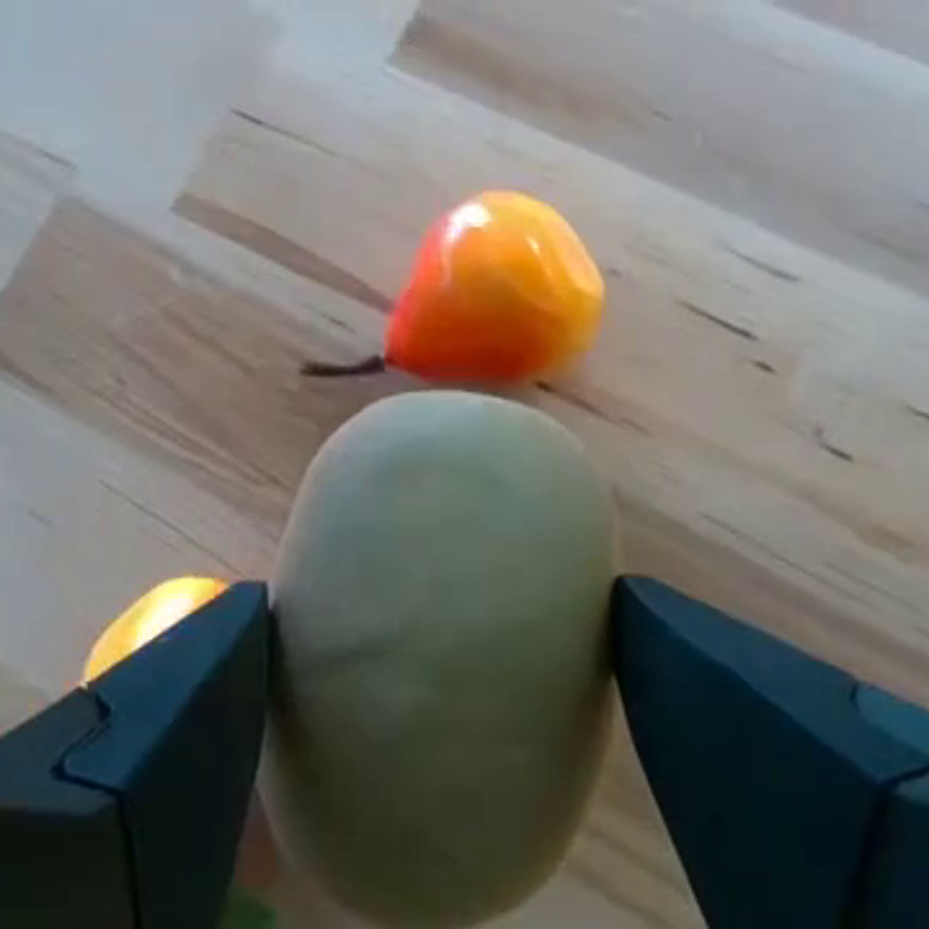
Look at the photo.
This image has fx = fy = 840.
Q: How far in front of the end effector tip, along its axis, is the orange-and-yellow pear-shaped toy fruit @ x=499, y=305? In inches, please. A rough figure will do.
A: 1
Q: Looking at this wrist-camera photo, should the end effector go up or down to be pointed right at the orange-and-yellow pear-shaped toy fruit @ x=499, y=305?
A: up
